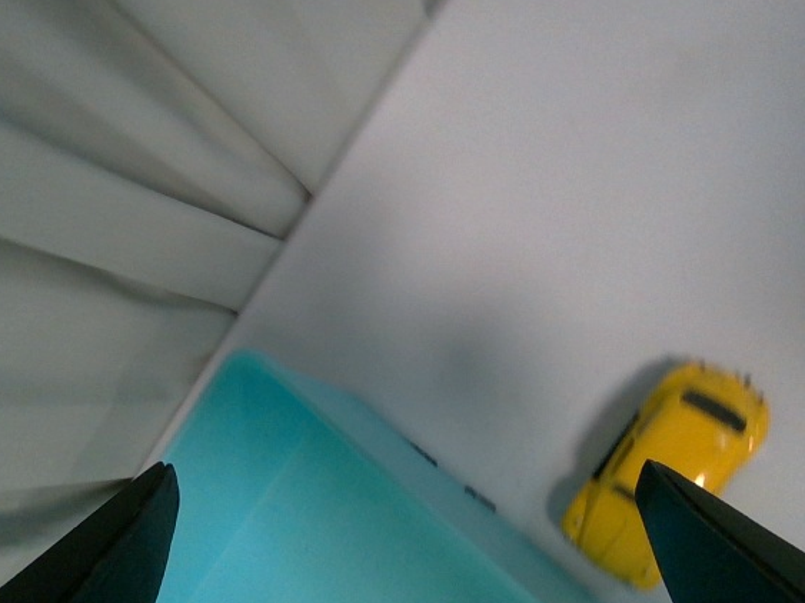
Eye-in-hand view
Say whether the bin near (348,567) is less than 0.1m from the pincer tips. no
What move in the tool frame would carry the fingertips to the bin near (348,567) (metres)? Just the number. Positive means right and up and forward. [-0.008, -0.200, 0.139]
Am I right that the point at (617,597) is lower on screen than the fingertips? yes
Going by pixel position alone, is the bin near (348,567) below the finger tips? yes
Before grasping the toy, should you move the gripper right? yes
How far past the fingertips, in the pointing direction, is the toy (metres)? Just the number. 0.108
